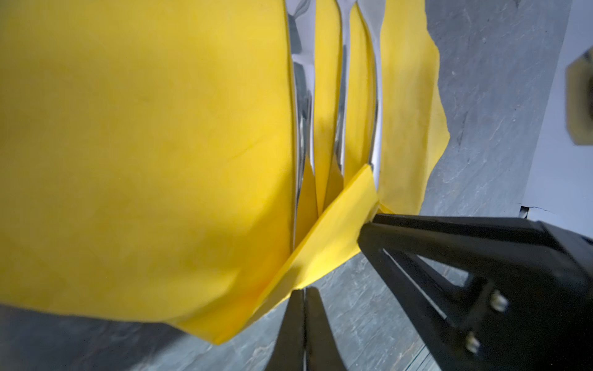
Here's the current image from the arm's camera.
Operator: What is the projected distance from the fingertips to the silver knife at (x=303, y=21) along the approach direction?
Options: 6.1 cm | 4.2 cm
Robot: 4.2 cm
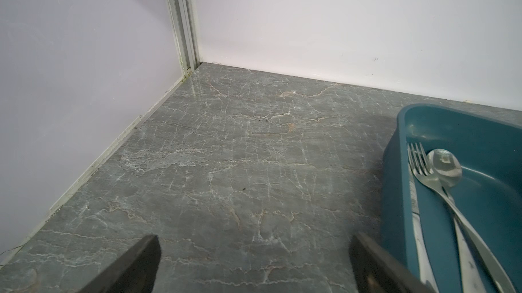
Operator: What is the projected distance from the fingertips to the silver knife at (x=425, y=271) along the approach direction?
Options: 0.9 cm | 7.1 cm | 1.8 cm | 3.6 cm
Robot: 3.6 cm
